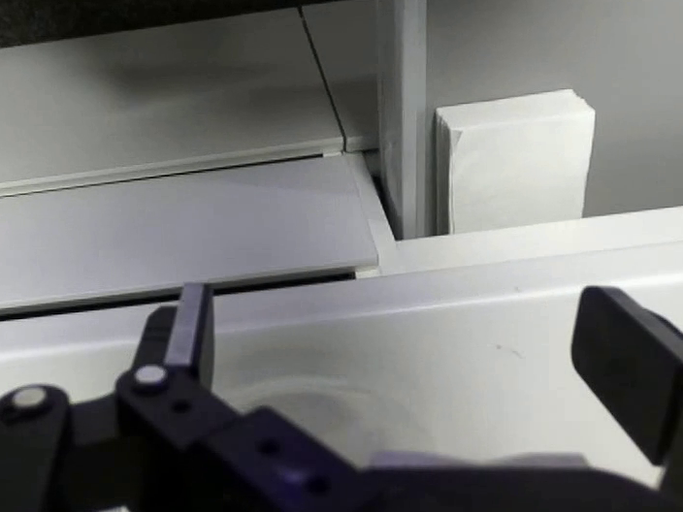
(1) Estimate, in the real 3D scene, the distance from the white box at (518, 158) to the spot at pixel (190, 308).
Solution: ~0.437 m.
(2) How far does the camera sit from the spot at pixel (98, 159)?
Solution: ~0.618 m.
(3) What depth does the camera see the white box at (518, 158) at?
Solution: ~0.534 m.
